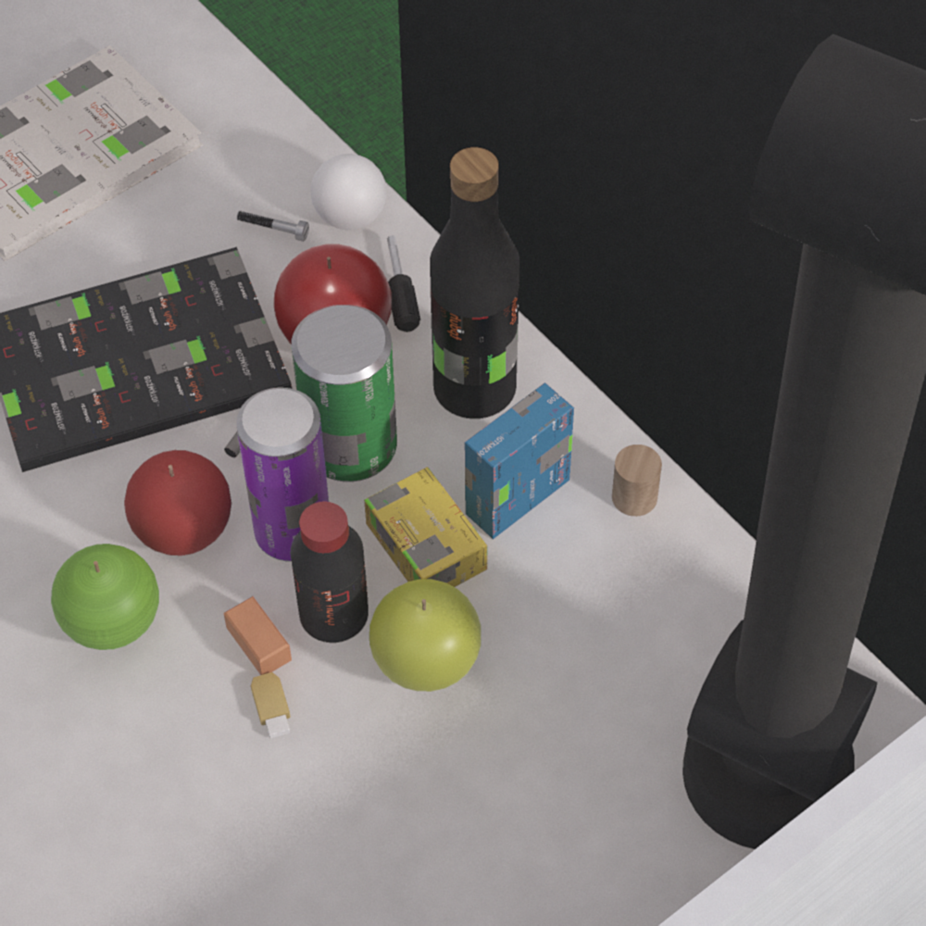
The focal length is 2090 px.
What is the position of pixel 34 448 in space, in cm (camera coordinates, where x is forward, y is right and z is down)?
(146.0, -29.9, -1.0)

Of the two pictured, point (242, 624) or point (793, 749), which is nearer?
point (793, 749)

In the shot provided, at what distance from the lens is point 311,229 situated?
1.59 m

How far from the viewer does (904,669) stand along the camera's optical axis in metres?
2.13

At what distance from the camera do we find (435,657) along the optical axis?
1.31 m

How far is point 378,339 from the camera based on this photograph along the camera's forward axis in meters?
1.37

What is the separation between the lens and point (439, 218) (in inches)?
97.35

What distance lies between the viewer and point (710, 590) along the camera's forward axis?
140.5 cm

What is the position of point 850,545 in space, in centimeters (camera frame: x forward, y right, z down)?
(101.6, 18.8, 4.0)

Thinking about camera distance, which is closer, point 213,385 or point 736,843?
point 736,843

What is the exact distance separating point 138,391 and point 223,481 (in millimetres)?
129

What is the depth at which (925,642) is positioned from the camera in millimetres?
2067

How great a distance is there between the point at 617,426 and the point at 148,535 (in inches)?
13.38

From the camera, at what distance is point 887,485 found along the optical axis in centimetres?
98.1

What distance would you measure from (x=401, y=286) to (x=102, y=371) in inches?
8.85

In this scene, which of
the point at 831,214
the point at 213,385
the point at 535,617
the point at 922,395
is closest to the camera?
the point at 831,214

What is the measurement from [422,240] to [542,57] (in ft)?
1.81
